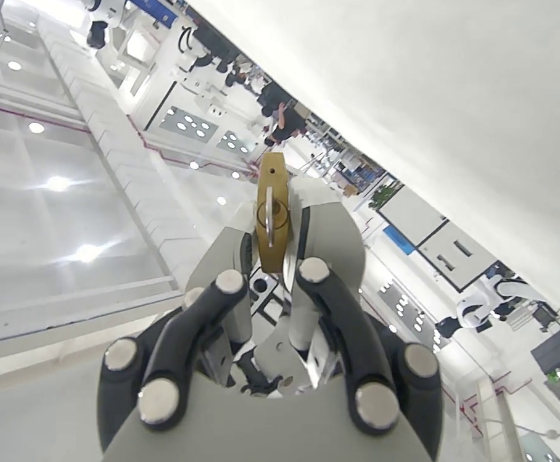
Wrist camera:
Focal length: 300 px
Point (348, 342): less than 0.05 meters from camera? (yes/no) no
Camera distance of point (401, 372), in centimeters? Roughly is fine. Maybe 7 centimeters.
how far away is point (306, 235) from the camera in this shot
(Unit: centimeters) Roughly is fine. It's about 10 centimeters away.
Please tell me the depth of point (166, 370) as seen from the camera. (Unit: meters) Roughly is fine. It's roughly 0.07 meters from the lens.
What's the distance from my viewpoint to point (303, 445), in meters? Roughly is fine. Around 0.06 meters.
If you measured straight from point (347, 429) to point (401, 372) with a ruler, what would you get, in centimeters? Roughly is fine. Close to 2 centimeters.
